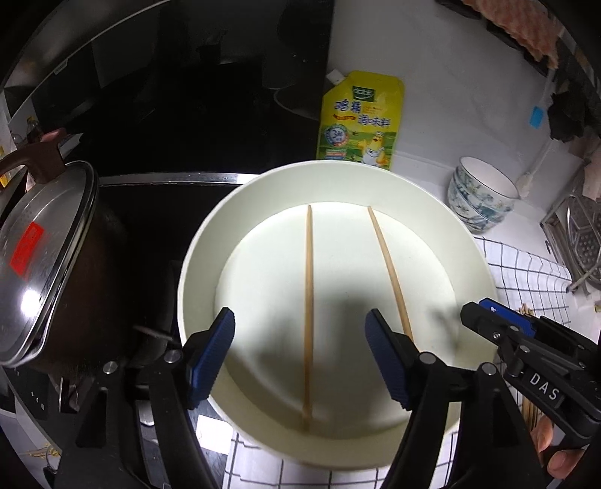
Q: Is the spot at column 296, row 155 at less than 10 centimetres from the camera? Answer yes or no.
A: no
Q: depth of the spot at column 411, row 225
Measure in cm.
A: 26.9 centimetres, roughly.
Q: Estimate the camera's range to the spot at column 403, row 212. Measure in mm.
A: Roughly 266 millimetres.
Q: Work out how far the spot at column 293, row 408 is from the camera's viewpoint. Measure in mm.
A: Maybe 159 millimetres.
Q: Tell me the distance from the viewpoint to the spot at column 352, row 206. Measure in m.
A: About 0.283 metres from the camera.
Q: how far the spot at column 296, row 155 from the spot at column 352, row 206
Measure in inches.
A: Roughly 4.1 inches.
